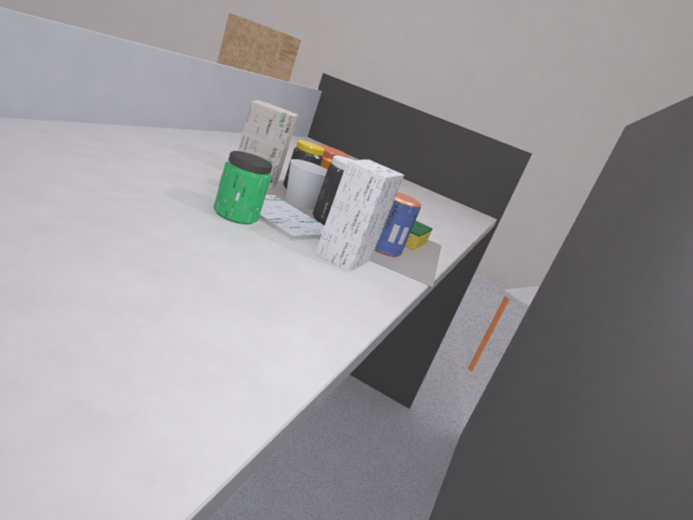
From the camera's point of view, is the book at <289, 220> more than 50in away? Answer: no
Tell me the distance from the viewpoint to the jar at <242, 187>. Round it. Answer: Its depth is about 32in.
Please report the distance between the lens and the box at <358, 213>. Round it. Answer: Somewhere near 31in.
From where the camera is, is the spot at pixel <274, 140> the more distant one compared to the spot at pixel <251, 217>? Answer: yes
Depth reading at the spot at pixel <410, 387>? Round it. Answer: The spot at pixel <410, 387> sits about 80in away.
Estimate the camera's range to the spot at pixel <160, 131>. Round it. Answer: Estimated at 49in.
